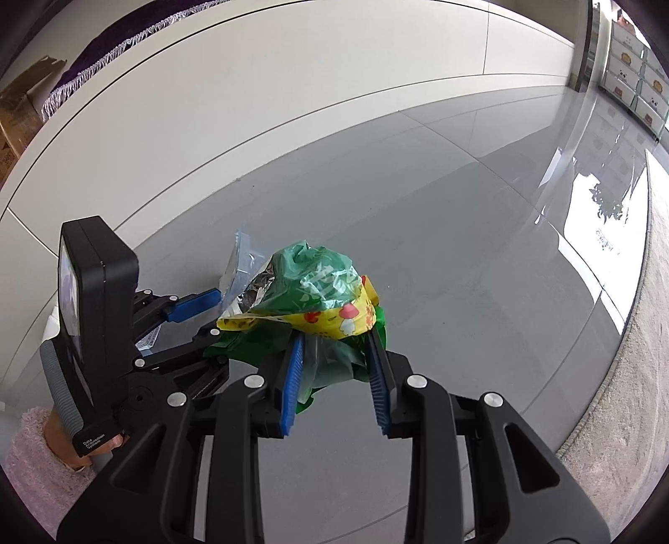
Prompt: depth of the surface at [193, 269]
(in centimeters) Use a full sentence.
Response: The surface at [193, 269] appears at a camera distance of 26.2cm.

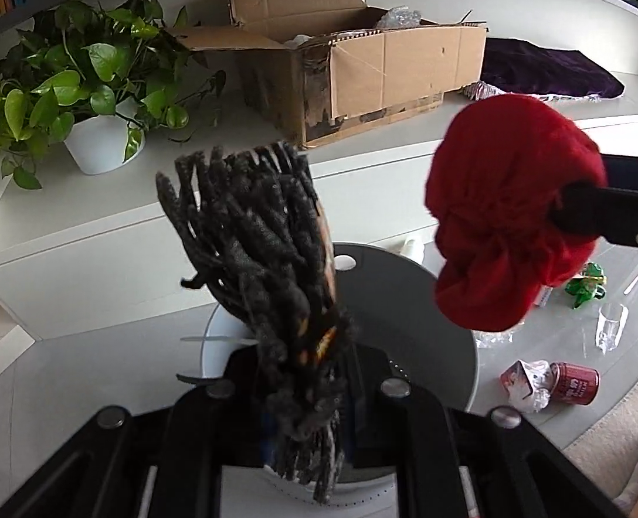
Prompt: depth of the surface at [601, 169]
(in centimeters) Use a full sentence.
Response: The surface at [601, 169] appears at a camera distance of 10.0cm.

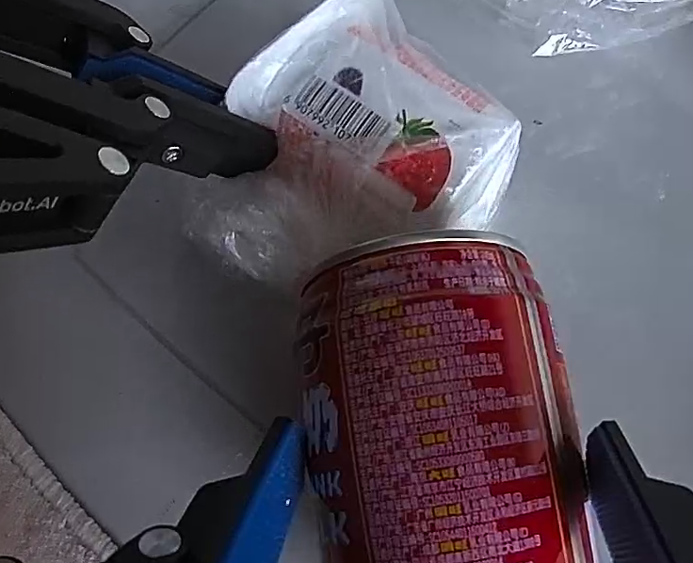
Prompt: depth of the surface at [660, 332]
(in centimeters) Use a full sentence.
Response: The surface at [660, 332] appears at a camera distance of 16.1cm.

